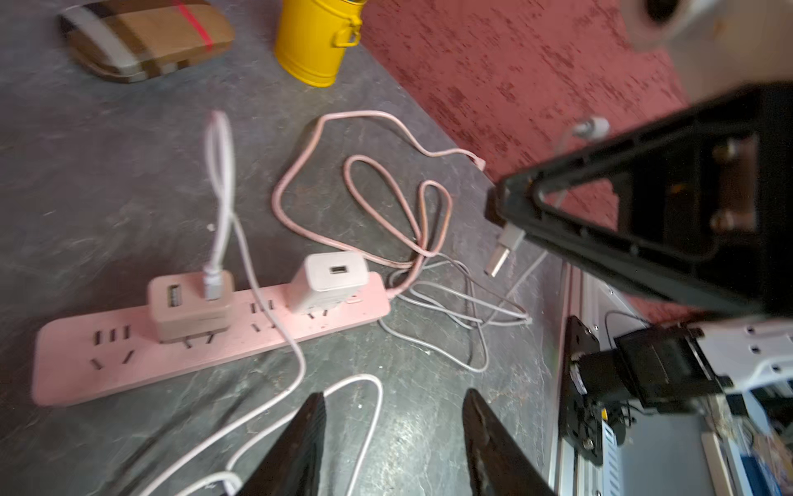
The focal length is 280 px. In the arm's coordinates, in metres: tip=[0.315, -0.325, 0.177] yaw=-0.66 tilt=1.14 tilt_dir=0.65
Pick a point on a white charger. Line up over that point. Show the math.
White charger: at (331, 274)
Spot straight below the gripper: (289, 430)
Error right in the image: about -0.007 m, after correcting for the viewing angle (in raw pixels, the point is right of the landing spot)
Error up in the image: about 0.084 m
Image right, in the arm's axes = (cos(yaw), sin(yaw)) = (cos(-0.66), sin(-0.66)) = (0.790, -0.613)
Image up, in the arm's axes = (-sin(yaw), cos(yaw)) = (0.613, 0.790)
Move = error right * image right + error up * image up = -0.007 * (0.790, -0.613) + 0.084 * (0.613, 0.790) = (0.046, 0.071) m
Goal = tip + move = (0.315, -0.325) + (0.046, 0.071) = (0.361, -0.254) m
Distance to move = sqrt(0.046^2 + 0.071^2) = 0.085 m
Already lined up (within 0.02 m)? 0.085 >= 0.02, so no
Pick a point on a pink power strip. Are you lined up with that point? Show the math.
Pink power strip: at (100, 354)
Spot straight below the gripper: (289, 430)
Error right in the image: about -0.121 m
Error up in the image: about 0.032 m
Image right, in the arm's axes = (cos(yaw), sin(yaw)) = (cos(-0.66), sin(-0.66)) = (0.790, -0.613)
Image up, in the arm's axes = (-sin(yaw), cos(yaw)) = (0.613, 0.790)
Move = error right * image right + error up * image up = -0.121 * (0.790, -0.613) + 0.032 * (0.613, 0.790) = (-0.076, 0.099) m
Goal = tip + move = (0.315, -0.325) + (-0.076, 0.099) = (0.239, -0.226) m
Distance to move = sqrt((-0.076)^2 + 0.099^2) = 0.125 m
Lined up (within 0.02 m)? 0.125 >= 0.02, so no
